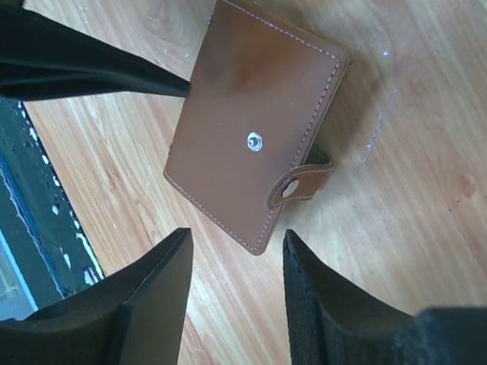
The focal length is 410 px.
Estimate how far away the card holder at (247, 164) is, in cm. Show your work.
Real span ≈ 10.2 cm
Edge pixels: (224, 229), (295, 27)
Apparent span = √((295 − 224)² + (229 − 27)²) = 214 px
Depth = focal length × real span / apparent span = 410 × 10.2 / 214 = 19.5 cm
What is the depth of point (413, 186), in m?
0.18
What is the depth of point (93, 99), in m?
0.28
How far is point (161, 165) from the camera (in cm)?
25.7
